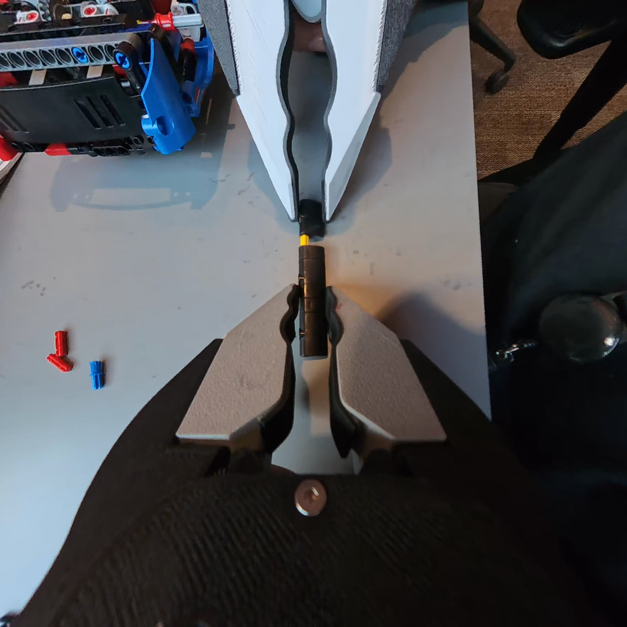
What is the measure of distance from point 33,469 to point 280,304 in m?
0.168

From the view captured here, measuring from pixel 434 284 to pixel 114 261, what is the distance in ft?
0.658

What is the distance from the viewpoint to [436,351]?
142 mm

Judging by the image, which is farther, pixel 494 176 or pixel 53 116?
pixel 494 176

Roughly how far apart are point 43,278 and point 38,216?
0.049 meters

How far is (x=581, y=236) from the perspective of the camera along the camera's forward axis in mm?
125

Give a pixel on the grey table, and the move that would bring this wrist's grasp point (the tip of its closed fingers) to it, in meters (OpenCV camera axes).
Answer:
[169, 271], offset (-0.090, -0.012, 0.014)

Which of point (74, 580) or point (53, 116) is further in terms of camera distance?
point (53, 116)

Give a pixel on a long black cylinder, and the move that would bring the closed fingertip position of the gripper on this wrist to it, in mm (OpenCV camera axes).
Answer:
(312,271), offset (0, -9, -2)

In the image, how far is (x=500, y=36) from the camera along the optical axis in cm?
101.3

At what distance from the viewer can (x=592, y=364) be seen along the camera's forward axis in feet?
0.370

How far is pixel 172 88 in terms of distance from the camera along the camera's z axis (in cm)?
12.9

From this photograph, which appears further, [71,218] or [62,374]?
[71,218]

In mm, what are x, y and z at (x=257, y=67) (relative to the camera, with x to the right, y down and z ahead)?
(-26, -112, 120)

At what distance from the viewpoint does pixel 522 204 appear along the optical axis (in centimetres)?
17.5

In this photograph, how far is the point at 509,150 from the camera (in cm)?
92.0

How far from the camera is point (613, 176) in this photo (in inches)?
4.87

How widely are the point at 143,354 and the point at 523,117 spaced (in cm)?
136.7

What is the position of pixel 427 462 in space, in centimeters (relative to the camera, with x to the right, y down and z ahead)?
(2.6, 3.3, 5.9)

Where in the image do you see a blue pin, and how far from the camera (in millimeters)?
(97, 373), 149 millimeters
